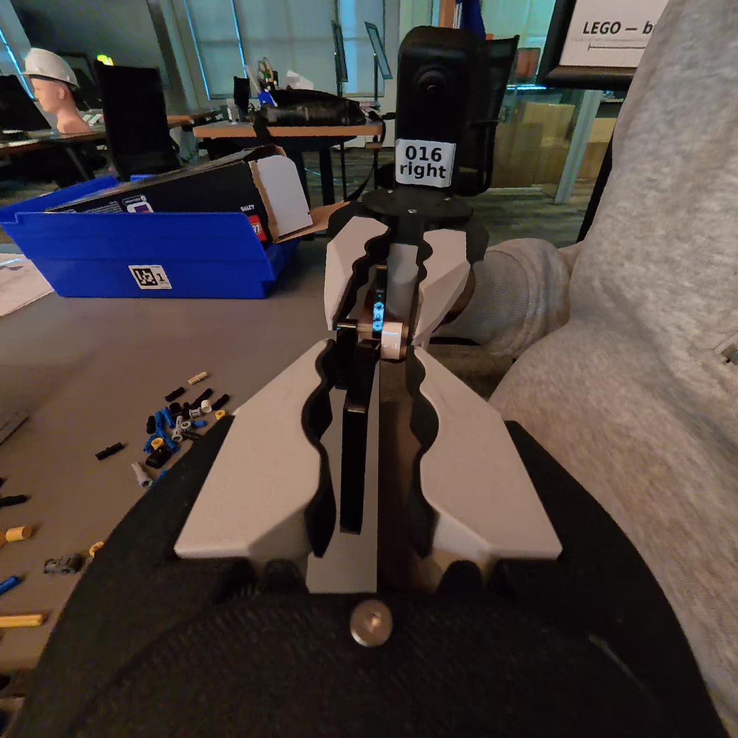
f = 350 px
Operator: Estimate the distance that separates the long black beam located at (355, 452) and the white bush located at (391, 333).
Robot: 4.9cm
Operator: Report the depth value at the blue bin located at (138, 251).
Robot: 40.7cm
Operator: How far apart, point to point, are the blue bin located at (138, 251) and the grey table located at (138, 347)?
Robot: 12.0cm
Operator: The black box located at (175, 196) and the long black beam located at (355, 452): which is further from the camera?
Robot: the black box
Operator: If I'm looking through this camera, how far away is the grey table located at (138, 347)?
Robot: 36.3cm
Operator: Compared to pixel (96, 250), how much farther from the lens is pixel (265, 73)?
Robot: 170.0cm
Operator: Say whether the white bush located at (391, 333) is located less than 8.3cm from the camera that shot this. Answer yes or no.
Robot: no
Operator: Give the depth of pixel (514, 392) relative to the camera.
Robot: 20.2cm
